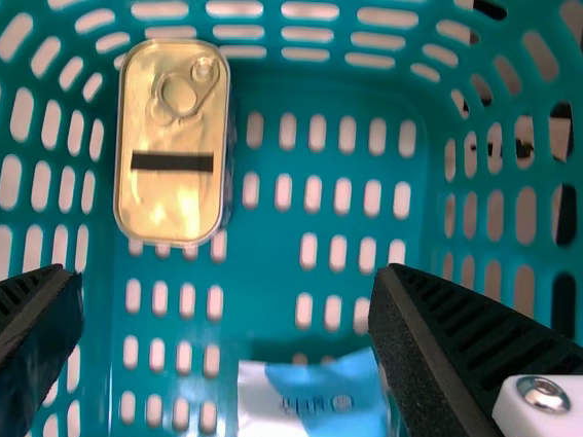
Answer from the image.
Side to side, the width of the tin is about 2.2 inches.
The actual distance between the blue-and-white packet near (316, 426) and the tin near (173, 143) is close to 6.4 inches.
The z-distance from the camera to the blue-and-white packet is 8.1 inches.
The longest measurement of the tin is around 4.1 inches.
